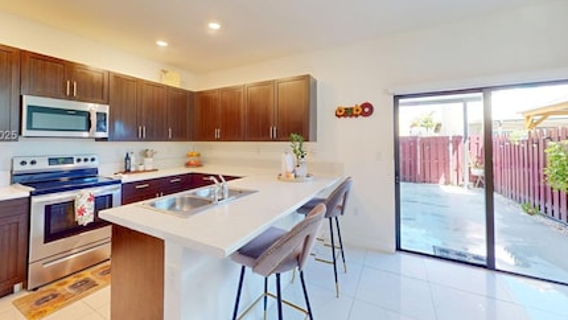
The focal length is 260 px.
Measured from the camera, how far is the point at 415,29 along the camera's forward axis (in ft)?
9.55

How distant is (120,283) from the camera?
5.27 ft

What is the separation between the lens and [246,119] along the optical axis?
3701mm

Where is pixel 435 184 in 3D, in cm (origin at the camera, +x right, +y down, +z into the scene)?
(184, 27, 332)

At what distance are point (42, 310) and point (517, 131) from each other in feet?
15.0

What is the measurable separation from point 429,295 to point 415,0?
2652 millimetres

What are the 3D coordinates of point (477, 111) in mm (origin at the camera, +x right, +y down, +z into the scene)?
(2085, -555, 2873)

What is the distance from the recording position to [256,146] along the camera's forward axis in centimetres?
407

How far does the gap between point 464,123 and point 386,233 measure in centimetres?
156

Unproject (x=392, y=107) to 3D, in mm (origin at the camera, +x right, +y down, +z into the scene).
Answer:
(1288, -658, 3108)

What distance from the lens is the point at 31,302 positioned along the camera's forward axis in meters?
2.10

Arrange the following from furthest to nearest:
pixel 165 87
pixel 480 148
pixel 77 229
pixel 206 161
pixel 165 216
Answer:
1. pixel 206 161
2. pixel 165 87
3. pixel 480 148
4. pixel 77 229
5. pixel 165 216

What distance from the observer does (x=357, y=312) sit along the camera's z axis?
2.20 m

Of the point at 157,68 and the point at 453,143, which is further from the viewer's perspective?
the point at 157,68

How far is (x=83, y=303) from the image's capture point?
2125mm

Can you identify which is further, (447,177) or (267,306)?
(447,177)

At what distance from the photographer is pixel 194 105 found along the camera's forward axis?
415 cm

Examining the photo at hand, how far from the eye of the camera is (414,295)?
2.44 m

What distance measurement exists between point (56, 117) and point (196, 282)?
2435mm

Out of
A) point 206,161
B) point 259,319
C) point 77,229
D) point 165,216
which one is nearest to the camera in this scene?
point 165,216

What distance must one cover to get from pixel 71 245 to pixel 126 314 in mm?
1359

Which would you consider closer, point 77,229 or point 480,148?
point 77,229

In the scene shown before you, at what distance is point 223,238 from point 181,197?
38.4 inches
